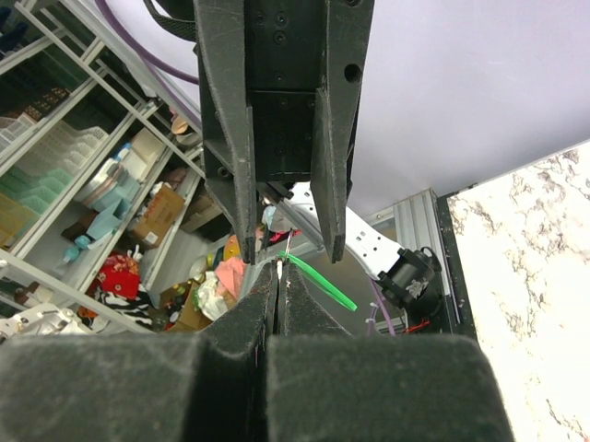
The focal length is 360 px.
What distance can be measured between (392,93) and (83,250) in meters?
2.113

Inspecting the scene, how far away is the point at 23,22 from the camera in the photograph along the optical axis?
2177 millimetres

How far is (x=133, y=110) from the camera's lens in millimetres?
2464

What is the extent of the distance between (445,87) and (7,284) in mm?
2249

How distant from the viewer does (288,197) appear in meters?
0.562

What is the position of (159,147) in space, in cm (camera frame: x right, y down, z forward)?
(-100.4, -55.0, 263.3)

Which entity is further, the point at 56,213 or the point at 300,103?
the point at 56,213

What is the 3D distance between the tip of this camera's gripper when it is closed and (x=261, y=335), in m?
0.072

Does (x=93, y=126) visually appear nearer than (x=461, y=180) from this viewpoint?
No

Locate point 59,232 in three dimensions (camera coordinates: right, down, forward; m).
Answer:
(-1.425, 0.057, 2.144)

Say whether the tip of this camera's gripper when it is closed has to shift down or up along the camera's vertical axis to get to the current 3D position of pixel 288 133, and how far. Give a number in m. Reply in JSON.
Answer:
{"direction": "up", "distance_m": 0.067}

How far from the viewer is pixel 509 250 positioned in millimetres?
616

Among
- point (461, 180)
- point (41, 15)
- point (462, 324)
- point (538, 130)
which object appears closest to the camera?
point (462, 324)

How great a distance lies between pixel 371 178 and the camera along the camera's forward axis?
82.7 cm

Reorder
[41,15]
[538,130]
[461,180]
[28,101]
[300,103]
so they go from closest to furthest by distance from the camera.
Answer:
[300,103] < [538,130] < [461,180] < [28,101] < [41,15]

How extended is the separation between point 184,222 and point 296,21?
2755 mm

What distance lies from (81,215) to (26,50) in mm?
989

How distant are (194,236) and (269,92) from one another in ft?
9.186

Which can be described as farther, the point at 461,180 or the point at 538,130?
the point at 461,180

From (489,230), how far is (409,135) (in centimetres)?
24.0

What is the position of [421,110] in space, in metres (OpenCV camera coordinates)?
(0.238, -0.216, 0.689)

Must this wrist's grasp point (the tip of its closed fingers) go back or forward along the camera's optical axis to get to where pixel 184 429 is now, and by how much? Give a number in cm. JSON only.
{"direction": "back", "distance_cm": 11.6}

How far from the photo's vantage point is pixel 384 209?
34.69 inches

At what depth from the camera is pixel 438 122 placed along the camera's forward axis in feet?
2.308

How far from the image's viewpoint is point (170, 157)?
2700 mm

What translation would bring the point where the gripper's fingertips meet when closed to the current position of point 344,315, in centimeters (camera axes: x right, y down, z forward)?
(10.4, 17.4, 61.1)

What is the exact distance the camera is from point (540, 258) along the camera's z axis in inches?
22.57
